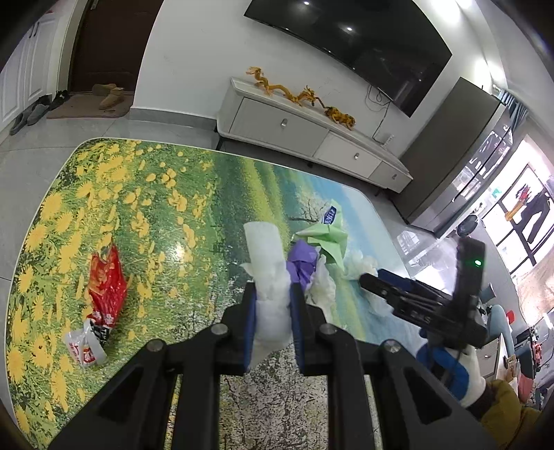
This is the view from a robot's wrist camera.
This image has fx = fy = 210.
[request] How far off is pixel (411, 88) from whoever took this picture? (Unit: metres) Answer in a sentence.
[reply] From where the picture was taken, pixel (411, 88) is about 1.154 metres away.
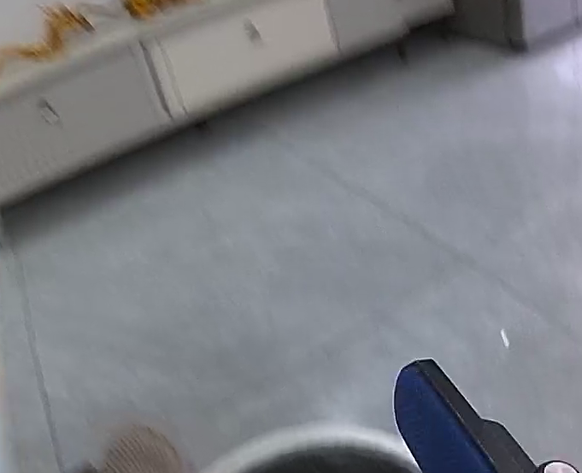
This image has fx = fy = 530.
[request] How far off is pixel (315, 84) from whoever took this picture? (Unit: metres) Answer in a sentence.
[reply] From where the picture was taken, pixel (315, 84) is about 1.810 metres away.
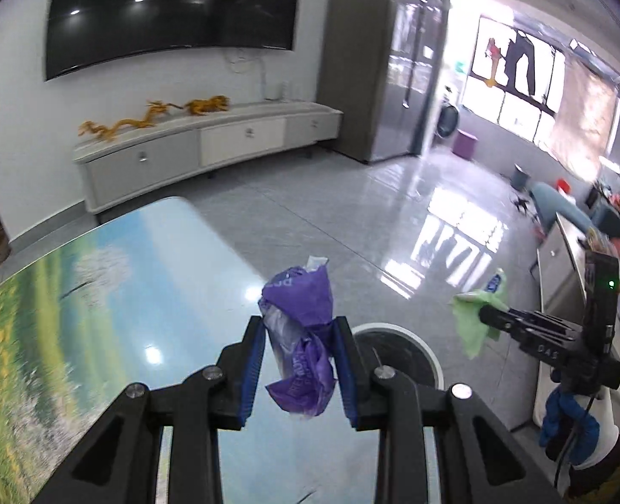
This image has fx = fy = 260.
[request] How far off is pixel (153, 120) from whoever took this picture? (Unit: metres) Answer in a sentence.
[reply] From where the picture was taken, pixel (153, 120) is about 1.054 metres away.
